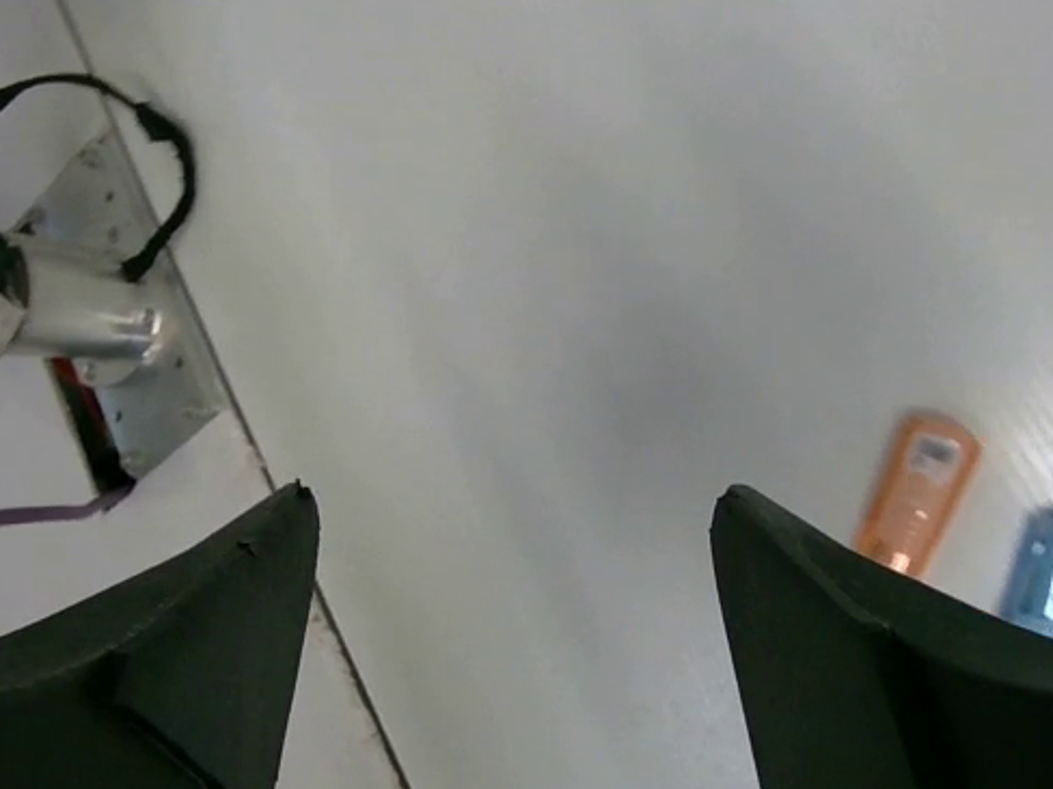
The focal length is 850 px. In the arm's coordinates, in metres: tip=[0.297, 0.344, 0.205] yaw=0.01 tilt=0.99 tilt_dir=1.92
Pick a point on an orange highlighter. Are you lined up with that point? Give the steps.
Orange highlighter: pixel (935, 453)
Where the gripper would land if lowered straight down: (768, 455)
Offset right in the picture: about 0.061 m
Offset up in the picture: about 0.001 m
Picture right, in the arm's axes = (cos(yaw), sin(yaw)) = (cos(0.01), sin(0.01)) = (1.000, 0.010)
Picture up, in the arm's axes = (-sin(yaw), cos(yaw)) = (-0.010, 1.000)
Move = offset right * picture right + offset up * picture up = 0.061 * (1.000, 0.010) + 0.001 * (-0.010, 1.000) = (0.061, 0.002) m
Target = tip + move = (0.297, 0.344) + (0.061, 0.002) = (0.358, 0.346) m
Length of the move = sqrt(0.061^2 + 0.002^2) = 0.061 m
Lined up (within 0.02 m)? 0.061 >= 0.02, so no
